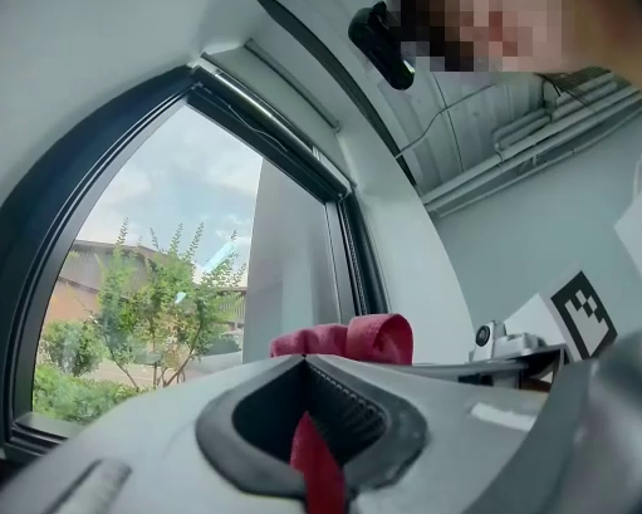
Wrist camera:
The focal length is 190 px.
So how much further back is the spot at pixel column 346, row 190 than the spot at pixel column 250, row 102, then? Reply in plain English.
Estimated 345mm.

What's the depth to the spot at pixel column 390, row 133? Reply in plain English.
Around 1360mm.

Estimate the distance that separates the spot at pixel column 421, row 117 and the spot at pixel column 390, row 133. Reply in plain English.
Looks like 397mm.

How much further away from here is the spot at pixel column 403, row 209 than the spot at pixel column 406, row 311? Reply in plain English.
Close to 116mm.

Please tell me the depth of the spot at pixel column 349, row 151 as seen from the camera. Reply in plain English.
The camera is 961mm from the spot at pixel column 349, row 151.

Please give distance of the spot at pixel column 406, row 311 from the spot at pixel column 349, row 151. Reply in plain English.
852mm

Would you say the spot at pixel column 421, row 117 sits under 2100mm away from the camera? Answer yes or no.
Yes

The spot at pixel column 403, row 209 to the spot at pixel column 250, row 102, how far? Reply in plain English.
Best guess: 613mm.

